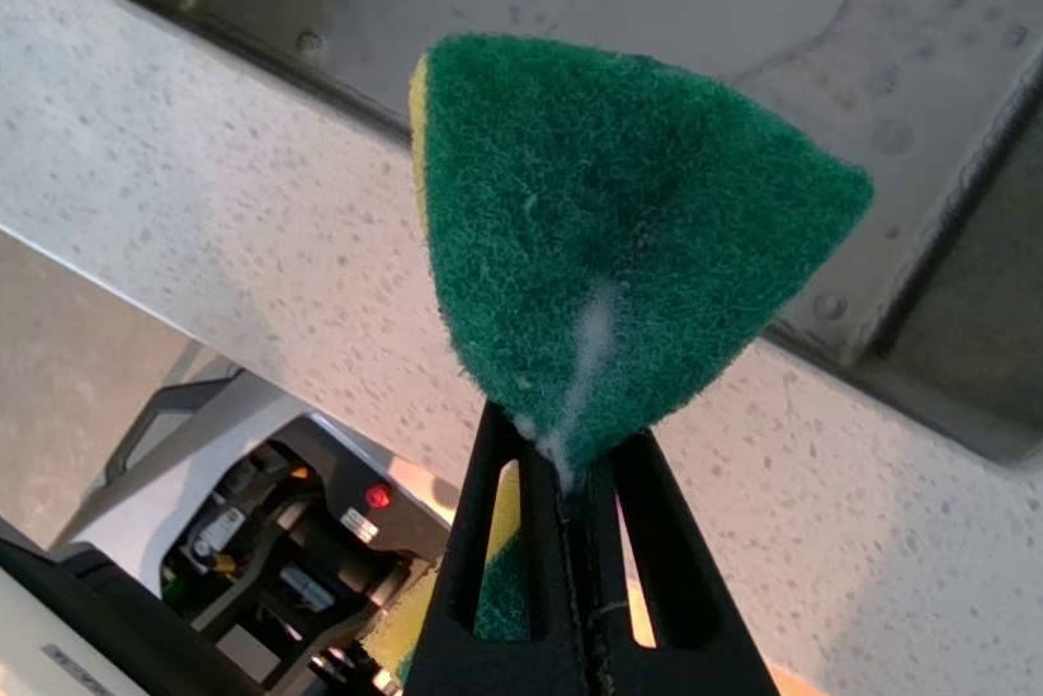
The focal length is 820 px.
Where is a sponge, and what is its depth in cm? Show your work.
Pixel: (638, 210)
Edge pixels: (432, 49), (737, 353)
Apparent span = √((737 - 432)² + (353 - 49)²) = 431 px
Real span ≈ 5.2 cm
Distance = focal length · real span / apparent span = 820 · 5.2 / 431 = 9.9 cm
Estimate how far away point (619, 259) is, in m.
0.10
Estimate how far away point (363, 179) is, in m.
0.30
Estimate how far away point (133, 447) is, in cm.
106.9
